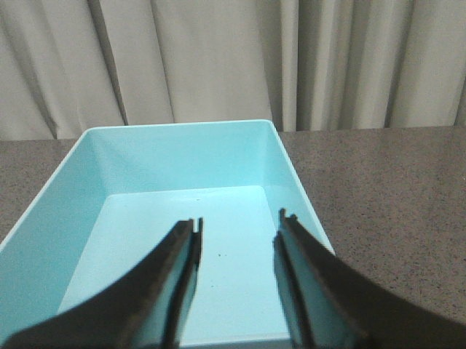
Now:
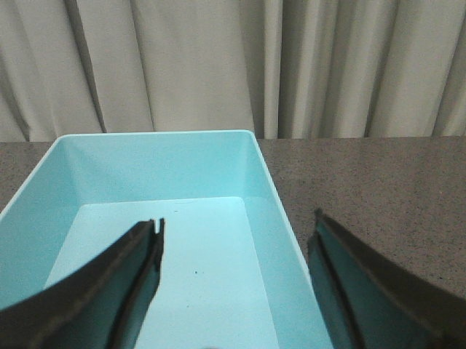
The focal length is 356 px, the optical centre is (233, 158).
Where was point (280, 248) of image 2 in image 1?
hidden
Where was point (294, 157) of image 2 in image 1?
[313, 148]
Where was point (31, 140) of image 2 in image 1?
[59, 137]
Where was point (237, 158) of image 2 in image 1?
[256, 148]
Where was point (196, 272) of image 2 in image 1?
[219, 254]
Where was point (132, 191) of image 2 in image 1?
[155, 181]
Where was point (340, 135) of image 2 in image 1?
[359, 126]
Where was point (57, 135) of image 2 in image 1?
[83, 130]
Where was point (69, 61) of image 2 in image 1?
[93, 60]
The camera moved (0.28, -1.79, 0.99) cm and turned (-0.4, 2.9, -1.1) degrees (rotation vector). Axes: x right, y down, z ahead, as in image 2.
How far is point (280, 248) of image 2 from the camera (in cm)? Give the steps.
Same point in image 1: hidden, so can't triangulate
Estimated depth ≈ 30.8 cm
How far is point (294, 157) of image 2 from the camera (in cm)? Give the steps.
Same point in image 1: (313, 148)
Lens distortion: small
Without the rotation = (313, 148) rotated by (0.4, -2.9, 1.1) degrees = (294, 147)
Parallax in y = 147 - 157 = -10 px
Pixels from centre = 147 - 158 = -11 px
Depth = (focal length × move down - pixels from centre × move ahead) / parallax = (356 × (-1.79) - (-11) × 0.99) / (-10) = (-637.24 - (-10.89)) / (-10) = -626.35 / (-10) = 62.6 cm
